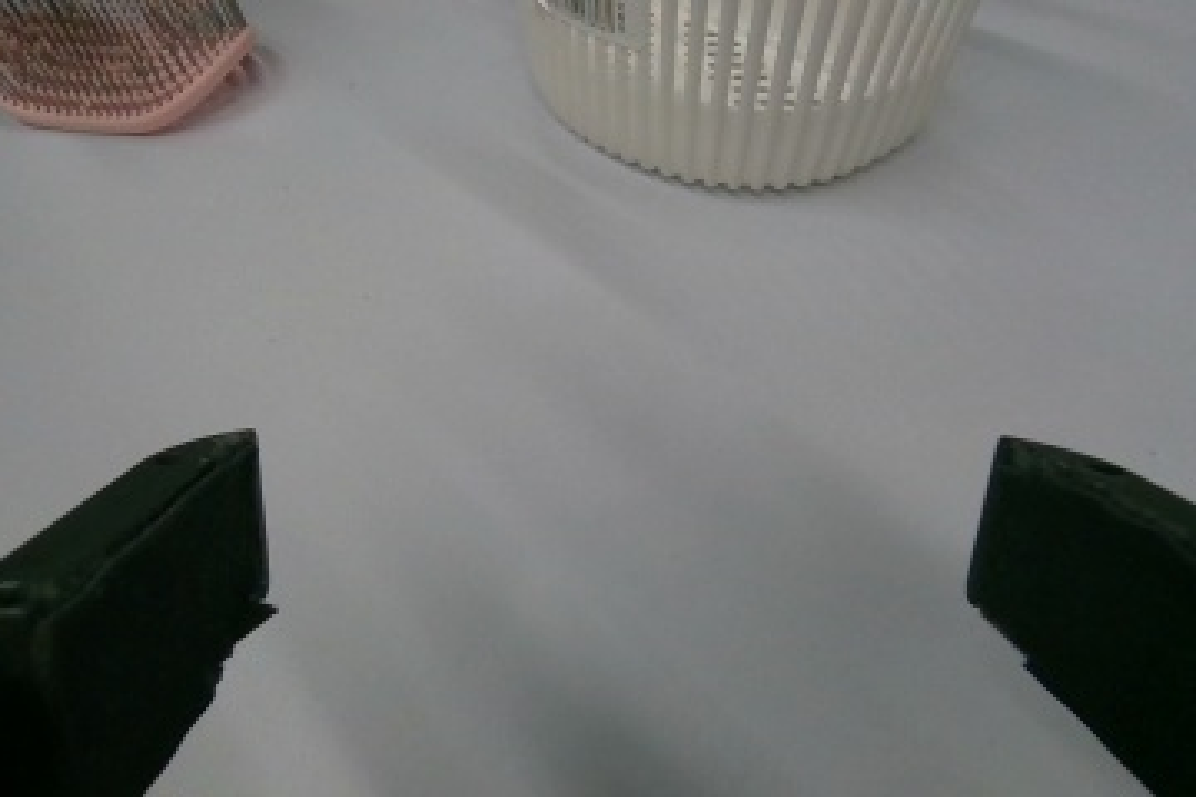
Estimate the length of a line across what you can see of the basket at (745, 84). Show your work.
Real size ≈ 12.6 cm
Opposite edges: (543, 94), (938, 94)
Apparent size = 938 − 543 = 395 px
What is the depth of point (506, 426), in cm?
18.4
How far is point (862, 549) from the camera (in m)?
0.156
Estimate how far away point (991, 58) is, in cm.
26.5
